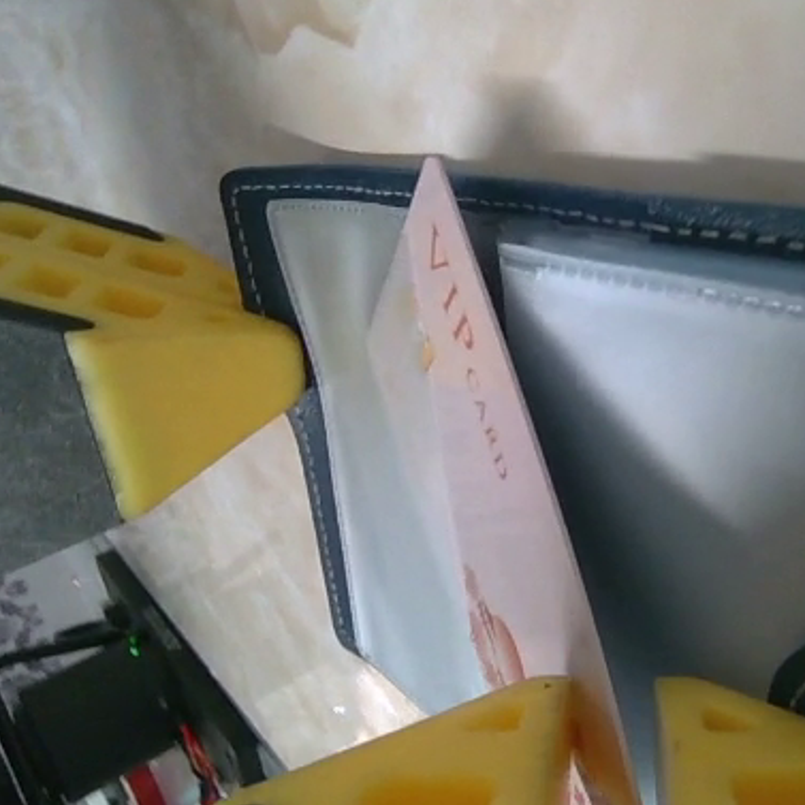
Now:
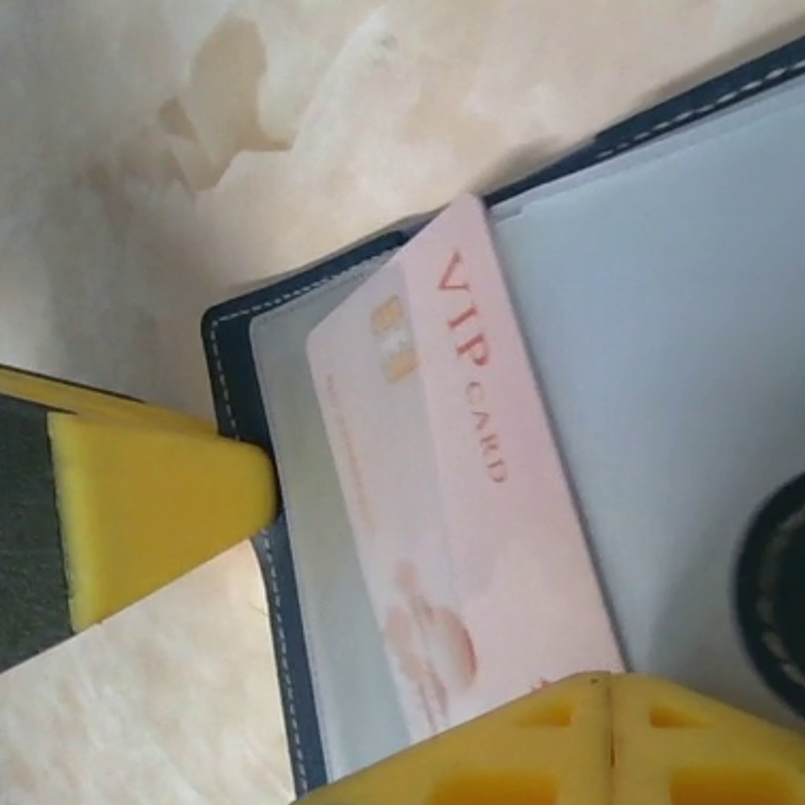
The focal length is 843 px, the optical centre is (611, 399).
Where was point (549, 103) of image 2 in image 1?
[650, 122]
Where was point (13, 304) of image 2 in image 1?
[100, 94]
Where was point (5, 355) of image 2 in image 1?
[100, 142]
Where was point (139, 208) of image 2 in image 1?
[204, 45]
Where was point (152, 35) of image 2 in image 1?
out of view
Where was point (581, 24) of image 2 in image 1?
[702, 33]
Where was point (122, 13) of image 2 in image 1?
out of view
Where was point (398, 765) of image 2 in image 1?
on the gripper
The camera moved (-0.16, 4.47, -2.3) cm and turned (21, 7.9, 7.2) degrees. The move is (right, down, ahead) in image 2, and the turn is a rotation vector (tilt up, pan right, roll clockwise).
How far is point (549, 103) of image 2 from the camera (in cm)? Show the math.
In image 1: (650, 122)
Lens distortion: small
With the camera's turn undone = (650, 122) rotated by (-21, -7.9, -7.2) degrees = (519, 444)
Disparity in y = 444 − 103 = 341 px
Pixels from centre = 444 − 399 = 45 px
Depth = (focal length × move down − pixels from centre × move ahead) ÷ disparity = (843 × 4.47 − 45 × (-2.3)) ÷ 341 = (3768.21 − (-103.5)) ÷ 341 = 3871.71 ÷ 341 = 11.4 cm
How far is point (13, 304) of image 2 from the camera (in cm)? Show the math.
In image 1: (100, 94)
Lens distortion: too large to triangulate
Depth ≈ 23.1 cm
